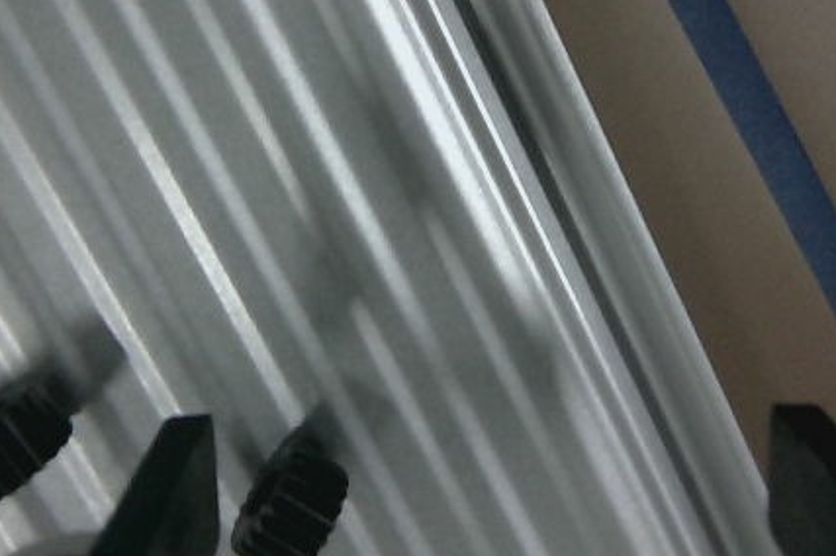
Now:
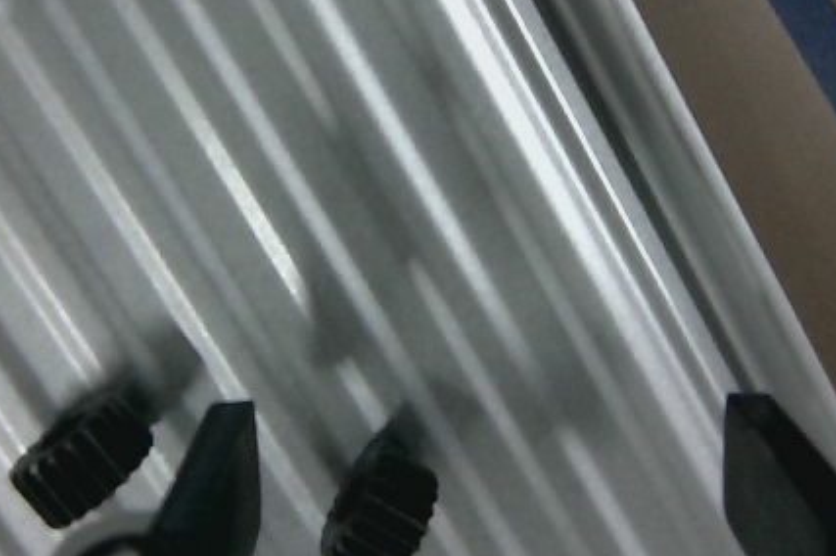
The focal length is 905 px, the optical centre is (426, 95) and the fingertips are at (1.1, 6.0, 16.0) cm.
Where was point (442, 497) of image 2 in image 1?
[352, 495]
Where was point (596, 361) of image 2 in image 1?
[507, 365]
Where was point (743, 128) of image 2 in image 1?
[655, 152]
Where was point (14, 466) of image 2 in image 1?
out of view
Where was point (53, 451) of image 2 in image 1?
out of view
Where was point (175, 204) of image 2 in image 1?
[105, 200]
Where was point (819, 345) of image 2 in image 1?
[717, 358]
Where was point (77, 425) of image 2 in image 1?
out of view
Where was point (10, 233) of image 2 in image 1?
out of view
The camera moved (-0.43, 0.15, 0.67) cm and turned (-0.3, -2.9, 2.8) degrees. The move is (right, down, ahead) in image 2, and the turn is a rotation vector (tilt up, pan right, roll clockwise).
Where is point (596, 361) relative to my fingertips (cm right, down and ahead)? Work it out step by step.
In image 1: (507, 365)
Lens distortion: small
With the camera's turn undone = (507, 365) rotated by (0.3, 2.9, -2.8) degrees = (566, 356)
Parallax in x = 566 - 596 = -30 px
Pixels from centre = 566 - 426 = 140 px
Depth = (focal length * move right - pixels from centre * move ahead) / parallax = (905 * (-0.43) - 140 * 0.67) / (-30) = (-389.15 - 93.8) / (-30) = -482.95 / (-30) = 16.1 cm
Right of the camera = (x - centre x) * depth / focal length = (596 - 426) * 16.1 / 905 = 3.0 cm
Down from the camera = (y - centre y) * depth / focal length = (361 - 95) * 16.1 / 905 = 4.7 cm
Offset = (right, down, depth) - fingertips = (3.0, 4.7, 16.1) - (1.1, 6.0, 16.0) = (1.9, -1.3, 0.1) cm
Would the fingertips close on that exact spot? maybe
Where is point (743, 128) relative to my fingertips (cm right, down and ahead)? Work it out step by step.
In image 1: (655, 152)
Lens distortion: small
With the camera's turn undone = (655, 152) rotated by (0.3, 2.9, -2.8) degrees = (707, 135)
Parallax in x = 707 - 743 = -36 px
Pixels from centre = 707 - 426 = 281 px
Depth = (focal length * move right - pixels from centre * move ahead) / parallax = (905 * (-0.43) - 281 * 0.67) / (-36) = (-389.15 - 188.27) / (-36) = -577.42 / (-36) = 16.0 cm
Right of the camera = (x - centre x) * depth / focal length = (743 - 426) * 16.0 / 905 = 5.6 cm
Down from the camera = (y - centre y) * depth / focal length = (128 - 95) * 16.0 / 905 = 0.6 cm
Offset = (right, down, depth) - fingertips = (5.6, 0.6, 16.0) - (1.1, 6.0, 16.0) = (4.5, -5.4, 0.0) cm
Would the fingertips close on that exact spot? no
